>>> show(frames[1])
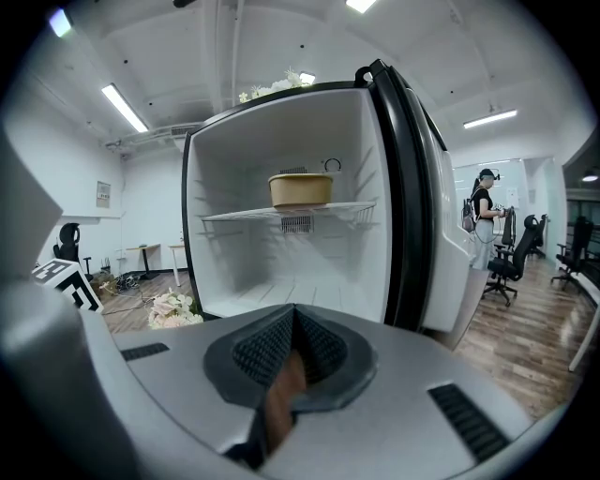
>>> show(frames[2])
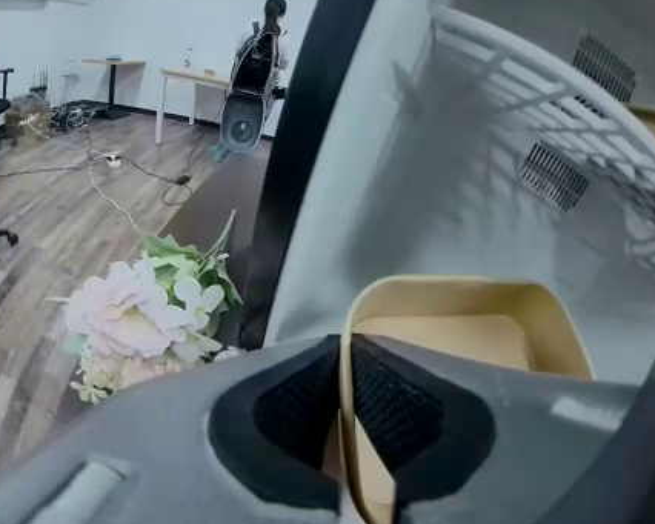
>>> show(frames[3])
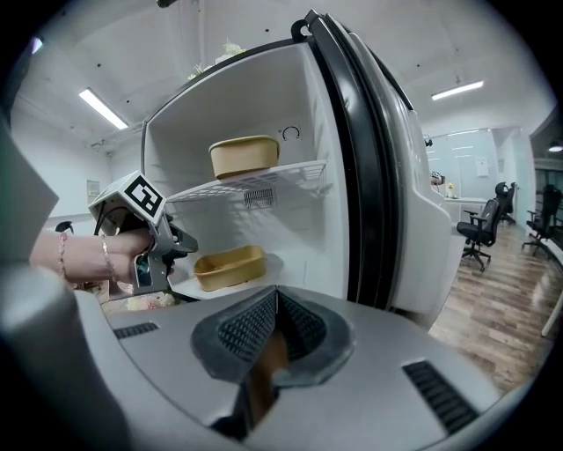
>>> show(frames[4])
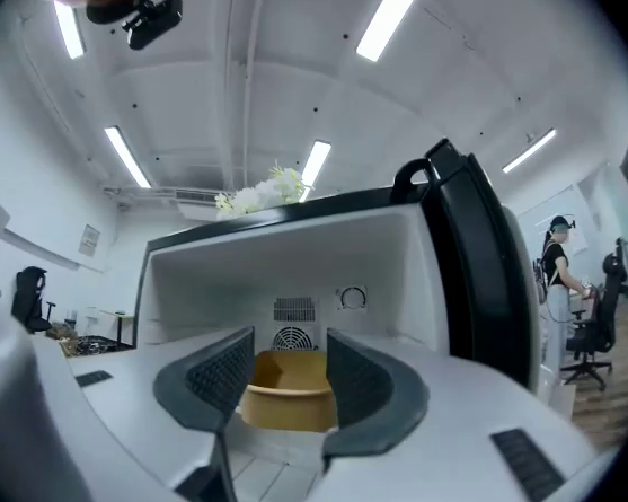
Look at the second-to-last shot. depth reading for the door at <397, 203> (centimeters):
9.3
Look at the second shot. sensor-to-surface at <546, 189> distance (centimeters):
19.4
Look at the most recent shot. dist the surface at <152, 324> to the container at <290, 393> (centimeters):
25.0
